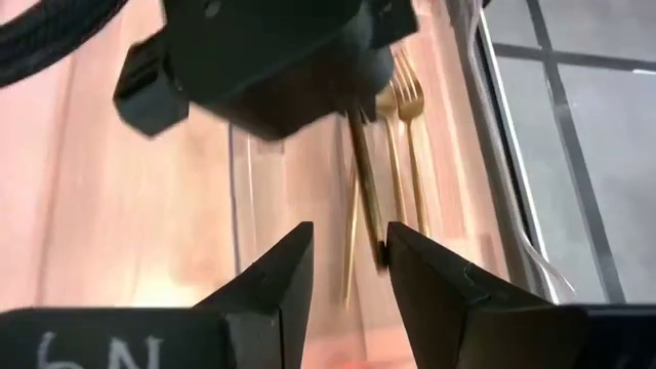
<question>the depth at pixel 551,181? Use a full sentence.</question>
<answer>Pixel 551,181 lies at roughly 136.7 centimeters from the camera.</answer>
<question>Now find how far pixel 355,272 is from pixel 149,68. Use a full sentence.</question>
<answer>Measured in 3D, the distance from pixel 149,68 to pixel 355,272 is 19.3 centimeters.</answer>
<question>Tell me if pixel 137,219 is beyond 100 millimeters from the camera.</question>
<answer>yes</answer>
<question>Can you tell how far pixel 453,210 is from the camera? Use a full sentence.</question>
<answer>The distance from the camera to pixel 453,210 is 28.8 centimeters.</answer>
